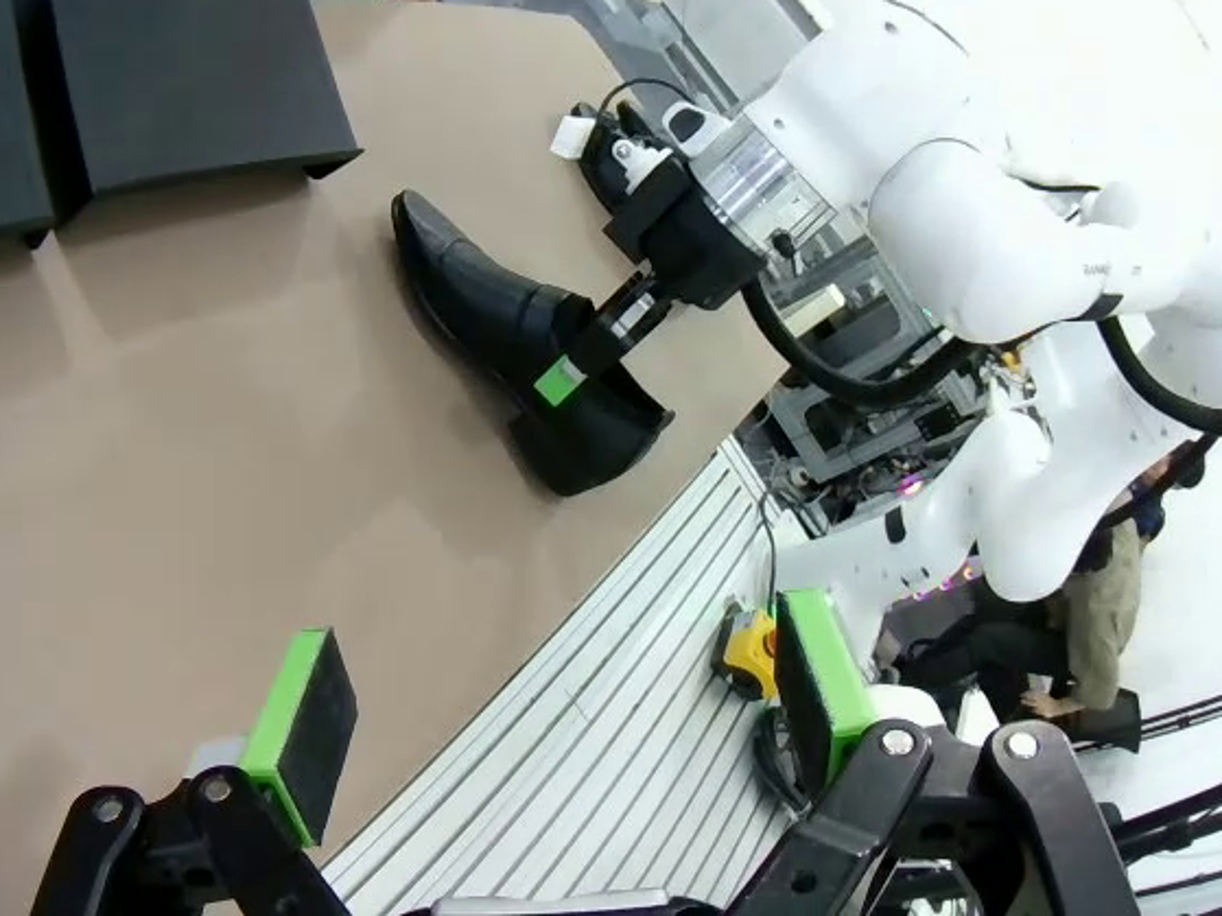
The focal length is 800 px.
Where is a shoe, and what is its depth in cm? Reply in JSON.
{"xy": [510, 324], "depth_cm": 56.1}
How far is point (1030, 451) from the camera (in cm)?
78.7
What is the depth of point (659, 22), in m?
3.988
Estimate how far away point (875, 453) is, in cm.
275.1
